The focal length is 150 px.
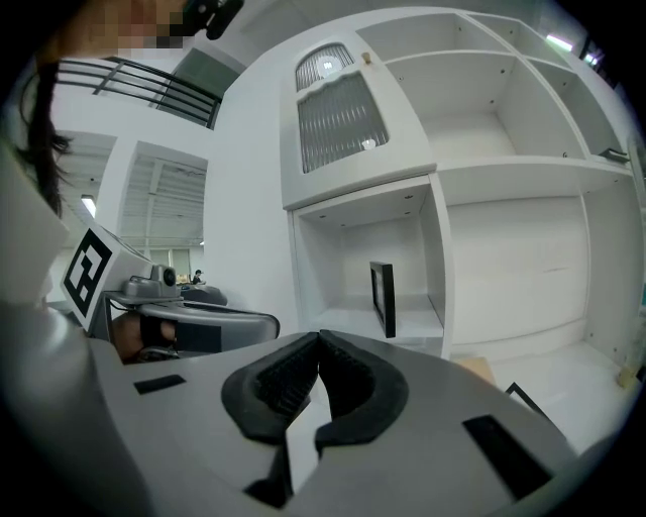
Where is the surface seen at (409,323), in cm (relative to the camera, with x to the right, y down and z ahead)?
(15.5, 12.1, 24.1)

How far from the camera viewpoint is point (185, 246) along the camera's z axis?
16.637 ft

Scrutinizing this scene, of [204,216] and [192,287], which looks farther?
[204,216]

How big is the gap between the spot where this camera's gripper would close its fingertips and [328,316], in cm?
24.6

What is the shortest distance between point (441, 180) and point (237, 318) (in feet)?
1.12

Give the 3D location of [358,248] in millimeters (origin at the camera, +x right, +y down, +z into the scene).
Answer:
(117, -25, 496)

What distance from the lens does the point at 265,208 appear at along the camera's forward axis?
735 mm

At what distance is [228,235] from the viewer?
0.95 meters

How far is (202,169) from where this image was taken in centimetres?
139.7

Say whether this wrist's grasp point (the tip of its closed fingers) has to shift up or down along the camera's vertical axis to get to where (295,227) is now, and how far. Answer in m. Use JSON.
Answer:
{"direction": "up", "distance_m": 0.116}

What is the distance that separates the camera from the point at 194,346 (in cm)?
7.6

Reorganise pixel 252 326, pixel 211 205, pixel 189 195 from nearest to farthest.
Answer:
pixel 252 326 → pixel 211 205 → pixel 189 195

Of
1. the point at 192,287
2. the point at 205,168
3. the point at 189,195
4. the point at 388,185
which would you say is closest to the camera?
the point at 388,185

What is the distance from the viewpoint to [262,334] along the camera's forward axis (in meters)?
0.11

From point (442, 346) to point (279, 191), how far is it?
785mm

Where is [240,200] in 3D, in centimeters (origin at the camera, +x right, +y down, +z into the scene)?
(-51.9, -35.2, 86.2)

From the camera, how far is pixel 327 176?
0.26m

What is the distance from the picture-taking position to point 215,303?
658 mm

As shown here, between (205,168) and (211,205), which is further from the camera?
(205,168)

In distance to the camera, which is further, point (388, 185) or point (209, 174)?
point (209, 174)

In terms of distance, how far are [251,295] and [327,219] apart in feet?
2.31

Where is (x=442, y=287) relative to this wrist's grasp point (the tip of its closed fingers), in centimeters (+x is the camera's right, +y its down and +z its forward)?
(20.0, -0.3, 10.1)

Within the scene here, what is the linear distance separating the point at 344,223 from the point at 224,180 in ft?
3.69

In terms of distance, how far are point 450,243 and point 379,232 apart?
11.08 inches

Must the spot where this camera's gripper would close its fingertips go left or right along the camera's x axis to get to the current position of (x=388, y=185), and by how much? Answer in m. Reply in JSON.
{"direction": "right", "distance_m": 0.114}

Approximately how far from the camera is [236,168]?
90.0cm

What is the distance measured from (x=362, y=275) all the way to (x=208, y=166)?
72.80 inches
